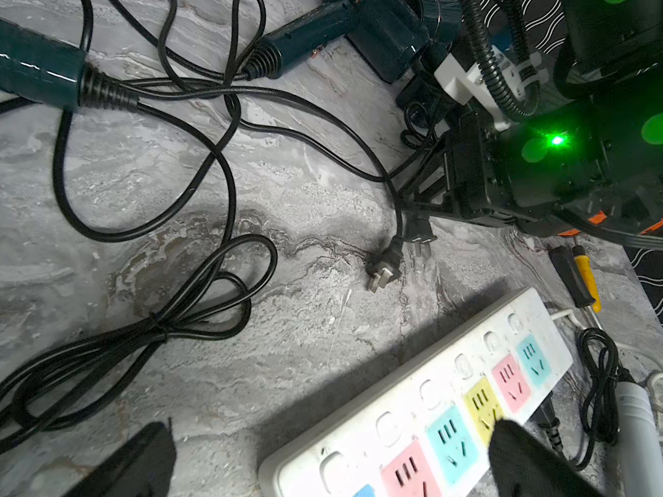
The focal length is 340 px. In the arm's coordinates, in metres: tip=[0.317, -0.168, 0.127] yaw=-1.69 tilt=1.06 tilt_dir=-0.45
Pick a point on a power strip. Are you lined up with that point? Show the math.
Power strip: pixel (385, 428)
Where the gripper would land if lowered vertically: (227, 446)
Offset right in the image ≈ 0.084 m
Offset up in the image ≈ 0.008 m
Image right, in the arm's axes = (cos(yaw), sin(yaw)) = (cos(-1.69), sin(-1.69)) = (-0.119, -0.993)
Image up, in the arm's axes = (-sin(yaw), cos(yaw)) = (0.993, -0.119)
Move = offset right * image right + offset up * image up = 0.084 * (-0.119, -0.993) + 0.008 * (0.993, -0.119) = (-0.002, -0.084) m
New position = tip + move = (0.317, -0.168) + (-0.002, -0.084) = (0.315, -0.252) m
Length of the move = sqrt((-0.002)^2 + (-0.084)^2) = 0.084 m
Lined up (within 0.02 m)? 0.084 >= 0.02, so no
